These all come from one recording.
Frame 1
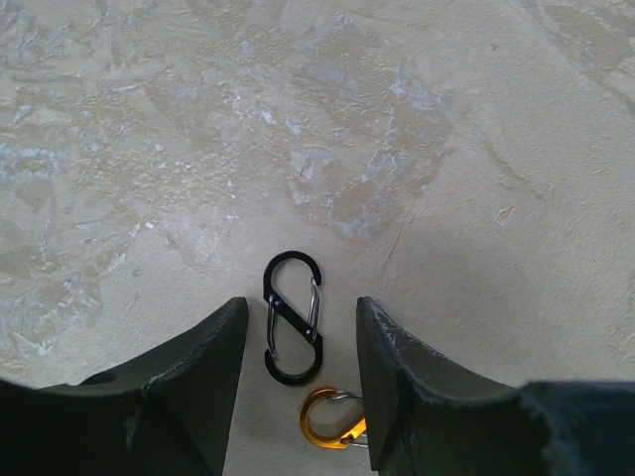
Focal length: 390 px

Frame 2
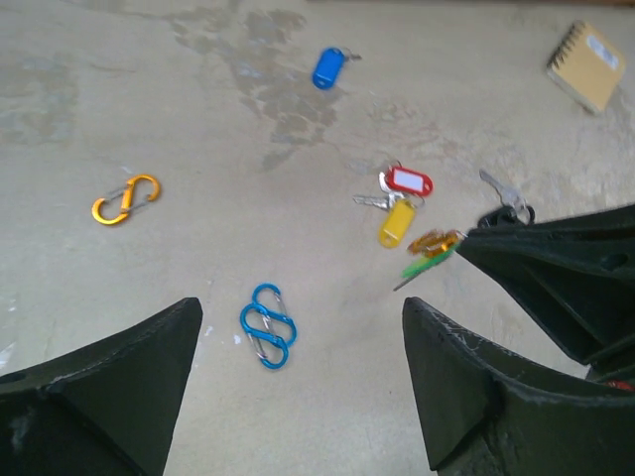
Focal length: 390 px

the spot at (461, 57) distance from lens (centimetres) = 42
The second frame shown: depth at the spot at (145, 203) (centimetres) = 30
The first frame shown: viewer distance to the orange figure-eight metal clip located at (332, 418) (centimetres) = 15
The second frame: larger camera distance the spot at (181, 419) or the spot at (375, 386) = spot at (375, 386)
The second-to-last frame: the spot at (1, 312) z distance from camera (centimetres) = 15
